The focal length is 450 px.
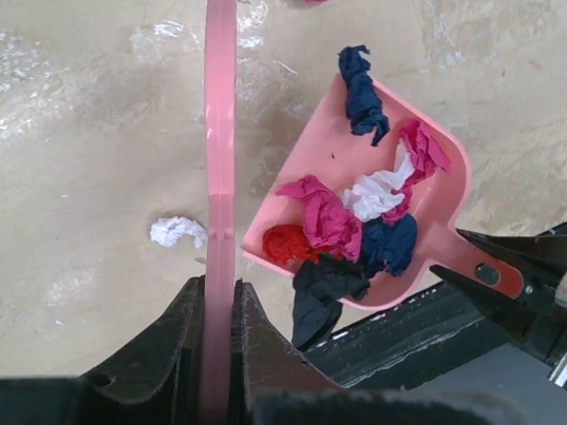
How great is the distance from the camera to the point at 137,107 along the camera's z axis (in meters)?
0.380

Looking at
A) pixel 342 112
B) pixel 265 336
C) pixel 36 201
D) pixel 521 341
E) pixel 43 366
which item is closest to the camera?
pixel 265 336

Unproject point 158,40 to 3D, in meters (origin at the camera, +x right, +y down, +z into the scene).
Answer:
(-0.104, -0.144, 0.370)

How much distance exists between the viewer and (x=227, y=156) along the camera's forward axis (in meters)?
0.142

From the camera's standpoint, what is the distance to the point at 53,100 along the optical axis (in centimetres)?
35.9

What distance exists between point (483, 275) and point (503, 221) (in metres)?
0.207

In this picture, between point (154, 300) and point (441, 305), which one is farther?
point (441, 305)

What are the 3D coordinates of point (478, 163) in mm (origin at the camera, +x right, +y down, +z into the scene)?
(203, -51, 492)

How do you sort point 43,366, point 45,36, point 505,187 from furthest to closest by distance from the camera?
point 505,187
point 43,366
point 45,36

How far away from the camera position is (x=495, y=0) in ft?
1.461

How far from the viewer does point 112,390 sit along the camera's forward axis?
62 millimetres

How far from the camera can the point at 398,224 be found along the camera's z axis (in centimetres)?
33.4

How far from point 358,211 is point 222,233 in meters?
0.186

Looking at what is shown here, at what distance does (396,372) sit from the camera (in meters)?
0.529

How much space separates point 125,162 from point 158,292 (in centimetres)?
13.0

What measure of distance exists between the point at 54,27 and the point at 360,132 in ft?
0.837

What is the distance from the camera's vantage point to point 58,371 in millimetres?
426

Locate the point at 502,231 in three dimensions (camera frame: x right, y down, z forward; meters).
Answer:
(0.242, 0.021, 0.526)

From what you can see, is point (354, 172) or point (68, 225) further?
point (68, 225)

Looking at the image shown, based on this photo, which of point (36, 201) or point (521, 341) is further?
point (36, 201)

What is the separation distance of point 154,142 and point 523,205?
404 millimetres

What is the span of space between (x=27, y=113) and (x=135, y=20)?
0.385ft

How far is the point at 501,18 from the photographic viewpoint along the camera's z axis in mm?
452
